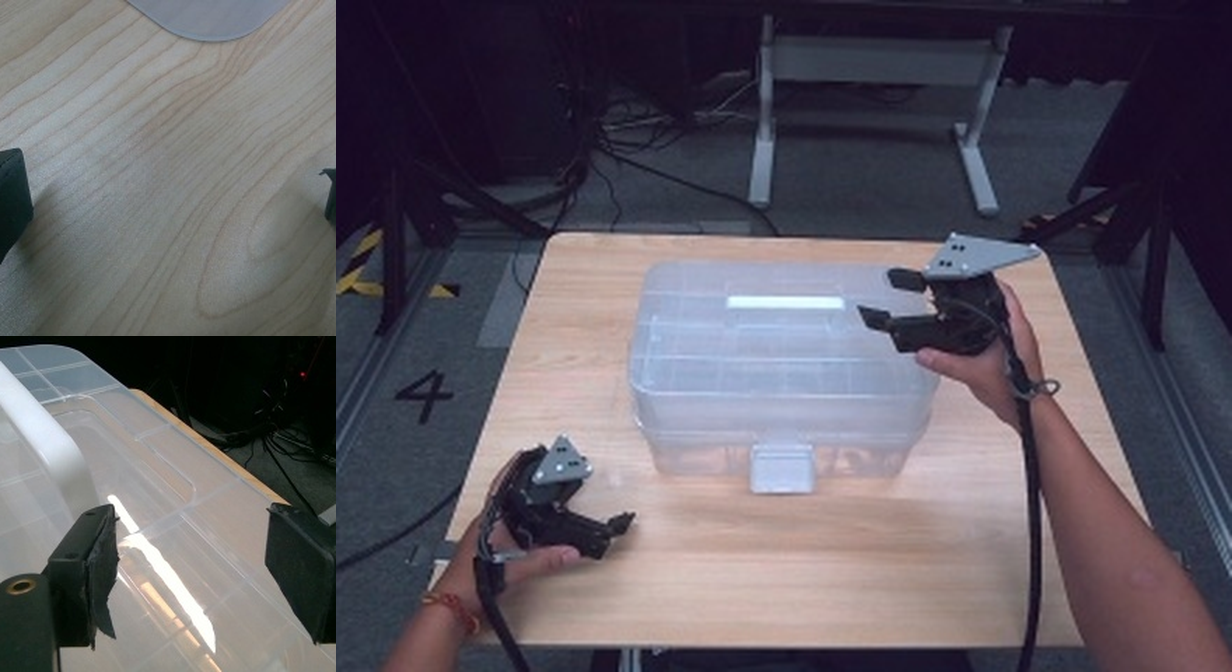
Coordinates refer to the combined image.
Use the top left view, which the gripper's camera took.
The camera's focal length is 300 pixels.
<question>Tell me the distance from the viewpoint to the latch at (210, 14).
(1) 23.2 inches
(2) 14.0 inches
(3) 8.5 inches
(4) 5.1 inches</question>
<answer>(4) 5.1 inches</answer>
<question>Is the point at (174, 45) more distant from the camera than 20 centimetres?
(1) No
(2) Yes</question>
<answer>(1) No</answer>
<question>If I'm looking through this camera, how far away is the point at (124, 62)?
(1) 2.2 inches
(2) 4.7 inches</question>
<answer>(2) 4.7 inches</answer>
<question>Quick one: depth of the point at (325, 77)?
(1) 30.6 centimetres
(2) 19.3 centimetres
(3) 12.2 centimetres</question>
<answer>(3) 12.2 centimetres</answer>
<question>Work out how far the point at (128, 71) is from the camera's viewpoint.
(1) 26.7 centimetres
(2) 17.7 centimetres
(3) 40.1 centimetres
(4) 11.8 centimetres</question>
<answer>(4) 11.8 centimetres</answer>
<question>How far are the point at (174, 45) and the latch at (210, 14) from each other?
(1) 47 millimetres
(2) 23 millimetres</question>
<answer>(2) 23 millimetres</answer>
